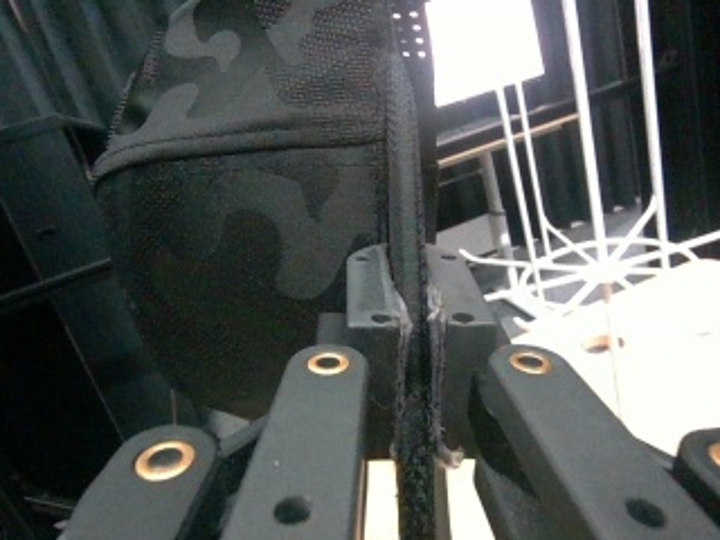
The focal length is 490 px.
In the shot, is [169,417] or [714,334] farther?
[169,417]

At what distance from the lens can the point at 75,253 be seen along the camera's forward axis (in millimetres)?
1262

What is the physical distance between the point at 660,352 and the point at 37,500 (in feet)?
4.435

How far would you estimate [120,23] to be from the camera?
5.774ft

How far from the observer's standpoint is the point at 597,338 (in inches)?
23.44

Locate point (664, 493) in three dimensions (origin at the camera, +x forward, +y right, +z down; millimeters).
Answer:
(51, 32, 23)

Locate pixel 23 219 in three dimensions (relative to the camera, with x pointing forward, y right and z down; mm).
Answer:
(1221, -853, -128)

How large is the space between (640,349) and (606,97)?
3.407 ft

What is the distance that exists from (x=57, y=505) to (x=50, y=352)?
0.376 m

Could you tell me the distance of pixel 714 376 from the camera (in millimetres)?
481

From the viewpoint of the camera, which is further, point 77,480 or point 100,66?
point 100,66

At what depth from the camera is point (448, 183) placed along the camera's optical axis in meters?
1.892

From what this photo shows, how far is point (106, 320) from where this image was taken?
1.370m

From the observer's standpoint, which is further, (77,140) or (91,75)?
(91,75)

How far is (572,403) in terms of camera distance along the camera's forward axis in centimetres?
6.5

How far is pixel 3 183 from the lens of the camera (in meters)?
1.196

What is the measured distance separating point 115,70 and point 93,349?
1057 millimetres
